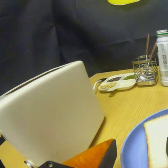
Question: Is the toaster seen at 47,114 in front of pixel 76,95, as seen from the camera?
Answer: yes

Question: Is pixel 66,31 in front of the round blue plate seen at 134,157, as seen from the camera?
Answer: no

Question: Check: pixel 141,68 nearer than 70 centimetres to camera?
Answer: yes

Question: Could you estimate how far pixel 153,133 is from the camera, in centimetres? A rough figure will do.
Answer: 16 centimetres

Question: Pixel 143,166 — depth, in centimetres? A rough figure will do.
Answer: 13 centimetres

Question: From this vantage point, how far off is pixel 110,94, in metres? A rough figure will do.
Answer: 0.46 metres

